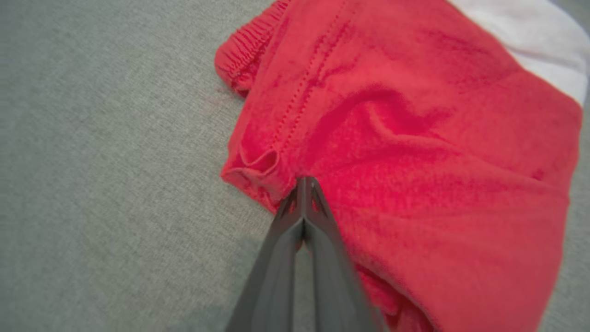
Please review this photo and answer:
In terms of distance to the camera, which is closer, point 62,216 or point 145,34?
point 62,216

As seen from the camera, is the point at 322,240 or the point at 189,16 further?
the point at 189,16

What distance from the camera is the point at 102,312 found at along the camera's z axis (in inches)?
4.06

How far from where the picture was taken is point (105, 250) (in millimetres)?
108

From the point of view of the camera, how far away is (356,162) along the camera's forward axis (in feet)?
0.348

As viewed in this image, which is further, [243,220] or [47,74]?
[47,74]

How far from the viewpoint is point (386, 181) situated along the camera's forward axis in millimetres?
105

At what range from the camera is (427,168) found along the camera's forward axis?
10.4cm

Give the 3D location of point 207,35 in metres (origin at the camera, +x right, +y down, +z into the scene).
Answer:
(-0.053, -0.078, 0.137)

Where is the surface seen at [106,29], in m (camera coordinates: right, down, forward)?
(-0.119, -0.086, 0.138)

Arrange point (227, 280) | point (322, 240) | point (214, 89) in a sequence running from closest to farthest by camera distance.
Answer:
point (322, 240) → point (227, 280) → point (214, 89)

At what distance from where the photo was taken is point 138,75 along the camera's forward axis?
0.421 feet

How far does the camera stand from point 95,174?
115 millimetres

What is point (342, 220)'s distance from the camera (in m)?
0.102

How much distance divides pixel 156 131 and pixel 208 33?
0.068 metres

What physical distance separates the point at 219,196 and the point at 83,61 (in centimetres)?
12.1

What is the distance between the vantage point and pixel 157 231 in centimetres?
10.9

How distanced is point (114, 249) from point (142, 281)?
21 mm

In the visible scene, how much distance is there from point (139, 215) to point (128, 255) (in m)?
0.019

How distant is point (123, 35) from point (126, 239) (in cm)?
12.2

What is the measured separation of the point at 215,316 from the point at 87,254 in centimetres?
7.1

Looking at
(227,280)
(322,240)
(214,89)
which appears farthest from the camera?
(214,89)

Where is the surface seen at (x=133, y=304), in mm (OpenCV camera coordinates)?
(-75, 65, 103)
